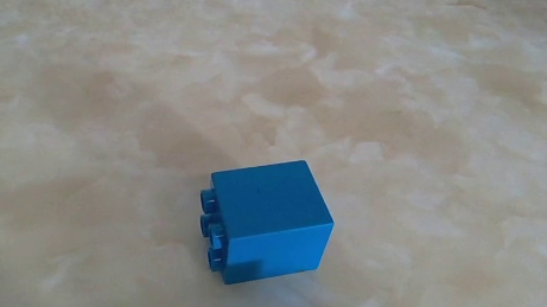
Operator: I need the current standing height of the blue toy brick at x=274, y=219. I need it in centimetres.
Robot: It stands 3.2cm high.
